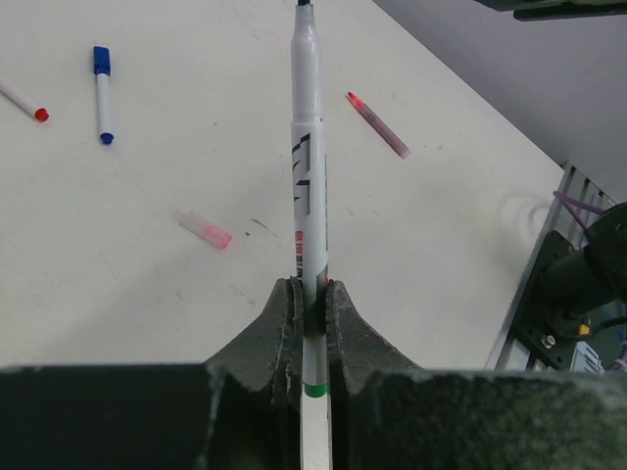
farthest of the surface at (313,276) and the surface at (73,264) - the surface at (73,264)
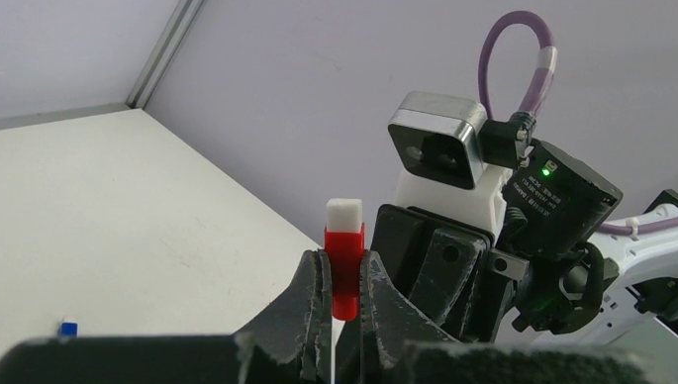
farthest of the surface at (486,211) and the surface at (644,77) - the surface at (644,77)
